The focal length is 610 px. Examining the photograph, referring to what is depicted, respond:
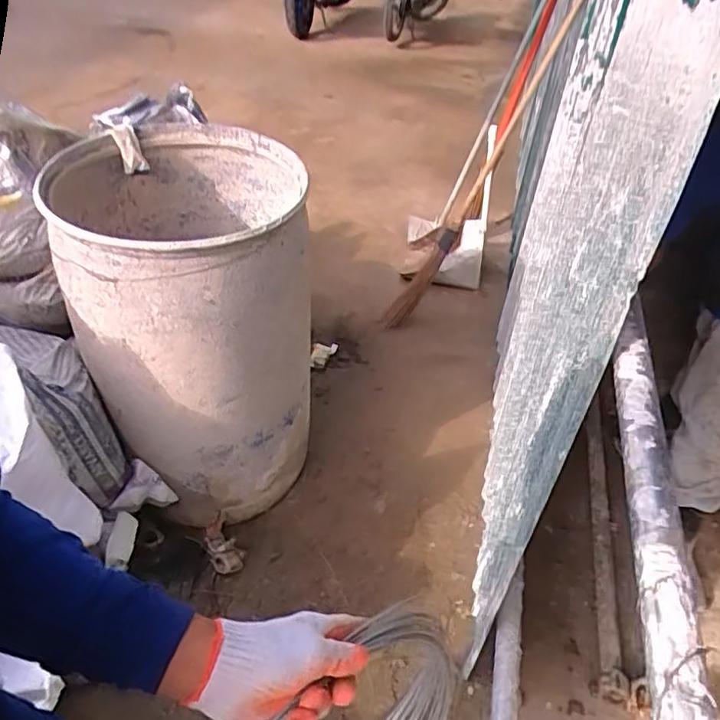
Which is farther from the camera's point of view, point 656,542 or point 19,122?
point 19,122

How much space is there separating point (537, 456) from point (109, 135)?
1.22 m

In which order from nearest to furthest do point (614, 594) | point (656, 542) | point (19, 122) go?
point (656, 542) < point (19, 122) < point (614, 594)

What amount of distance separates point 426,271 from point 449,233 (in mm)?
275

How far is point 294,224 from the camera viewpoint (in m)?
1.27

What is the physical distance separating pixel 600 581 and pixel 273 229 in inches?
50.63

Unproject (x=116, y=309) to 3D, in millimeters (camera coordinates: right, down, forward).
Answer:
(-480, -100, 1197)

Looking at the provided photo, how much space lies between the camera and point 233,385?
53.91 inches

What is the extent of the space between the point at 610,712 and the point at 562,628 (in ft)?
0.74

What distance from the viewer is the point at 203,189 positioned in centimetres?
164.1

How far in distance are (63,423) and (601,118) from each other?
130.1 cm

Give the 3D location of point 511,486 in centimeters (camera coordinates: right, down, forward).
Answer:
(34.2, 28.5, 137.6)

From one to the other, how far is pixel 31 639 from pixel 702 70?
870 mm

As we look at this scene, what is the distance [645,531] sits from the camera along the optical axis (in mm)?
604

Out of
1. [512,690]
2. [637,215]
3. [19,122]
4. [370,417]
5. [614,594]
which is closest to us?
[637,215]

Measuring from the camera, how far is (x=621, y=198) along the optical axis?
0.90 meters

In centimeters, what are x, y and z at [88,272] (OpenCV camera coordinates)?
(-52.1, -16.8, 116.9)

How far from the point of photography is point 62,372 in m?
1.39

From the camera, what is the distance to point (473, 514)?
73.29 inches

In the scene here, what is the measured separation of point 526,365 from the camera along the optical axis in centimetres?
153.9

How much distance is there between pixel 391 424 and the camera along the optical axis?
2.22m

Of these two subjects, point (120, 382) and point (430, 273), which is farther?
point (430, 273)

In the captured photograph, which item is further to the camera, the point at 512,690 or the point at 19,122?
the point at 19,122
